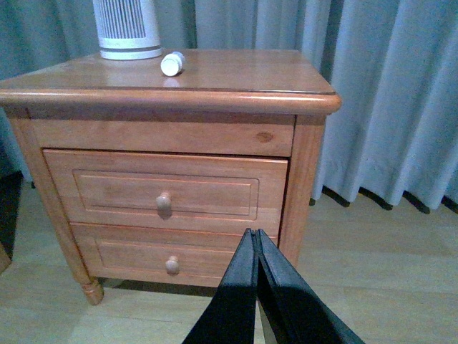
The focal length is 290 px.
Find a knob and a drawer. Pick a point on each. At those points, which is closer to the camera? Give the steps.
Knob: pixel (172, 266), depth ≈ 54.4 cm
Drawer: pixel (222, 195), depth ≈ 44.9 cm
Depths: 44.9 < 54.4
Closer: drawer
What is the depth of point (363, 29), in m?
0.704
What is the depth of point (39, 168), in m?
0.461
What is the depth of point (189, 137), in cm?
40.5
